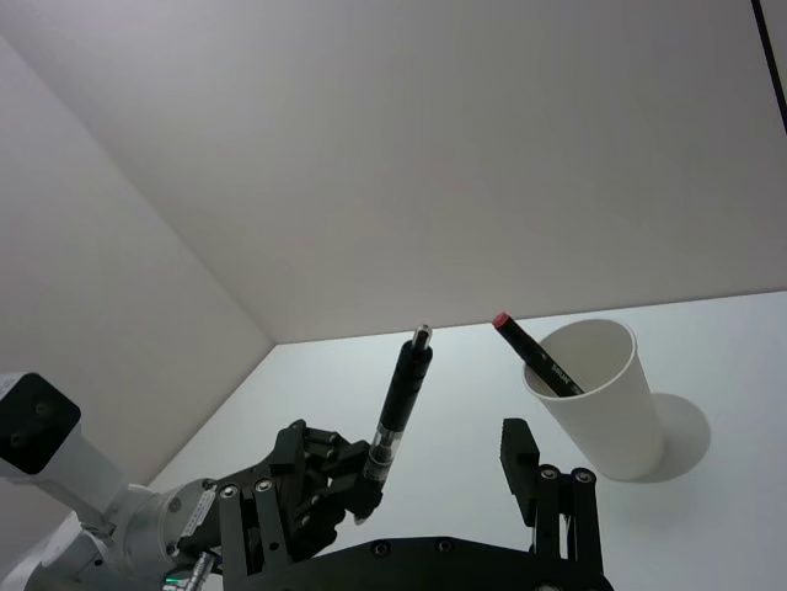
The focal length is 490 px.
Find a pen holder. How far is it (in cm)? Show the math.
Position in the image: (610, 421)
Opposite edges: (556, 331), (661, 455)
Apparent span = sqrt((661 - 556)^2 + (455 - 331)^2) = 162 px
Physical span ≈ 12.5 cm
Distance = focal length * physical span / apparent span = 490 * 12.5 / 162 = 37.8 cm
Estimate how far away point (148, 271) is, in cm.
92.1
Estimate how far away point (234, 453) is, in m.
0.822
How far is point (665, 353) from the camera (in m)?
0.473
